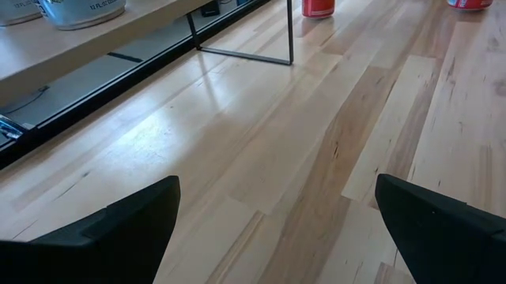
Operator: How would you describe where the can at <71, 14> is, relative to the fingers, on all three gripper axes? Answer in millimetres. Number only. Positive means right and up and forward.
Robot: -133, +79, +93
